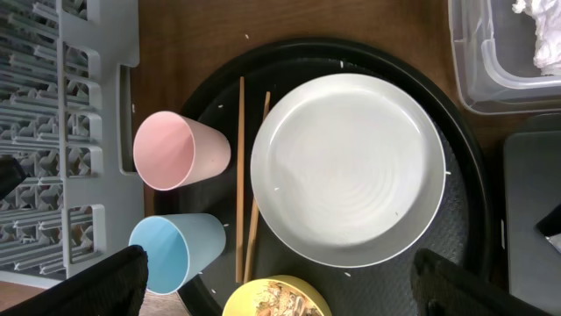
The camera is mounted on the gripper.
**Along the approach axis, how far is the black tray at column 287, row 62 ahead of the jaws?
A) 0.26m B) 0.17m C) 0.11m**
A) 0.26m

**What is the two-direction offset between the gripper axis and the black tray at column 287, row 62?
A) right 0.01m / up 0.04m B) right 0.01m / down 0.04m**
A) right 0.01m / up 0.04m

